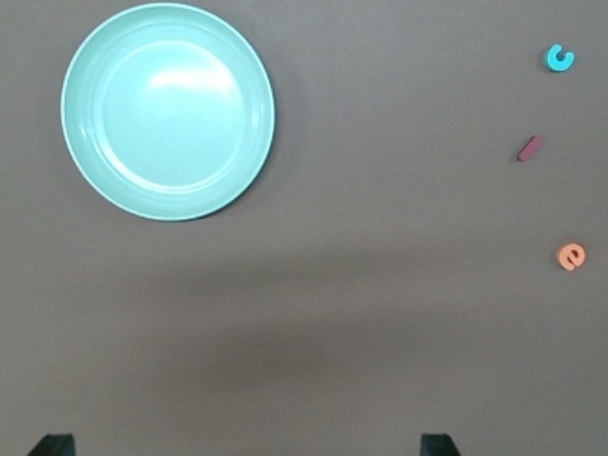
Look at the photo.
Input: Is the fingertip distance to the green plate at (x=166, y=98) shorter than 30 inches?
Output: yes
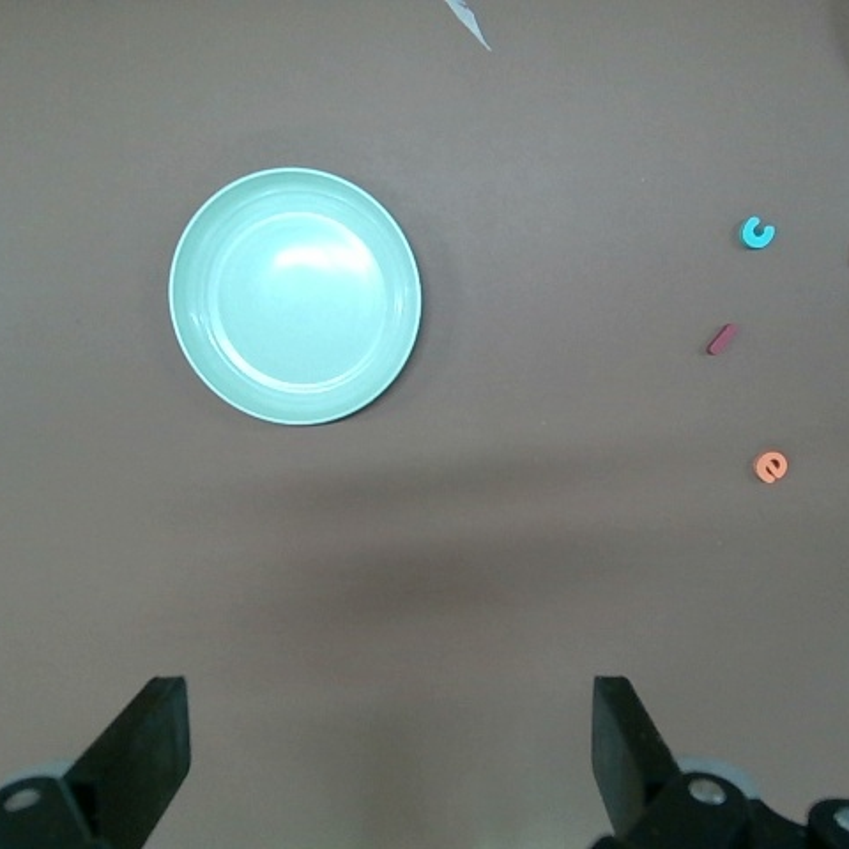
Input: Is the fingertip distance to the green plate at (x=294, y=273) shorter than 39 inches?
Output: yes
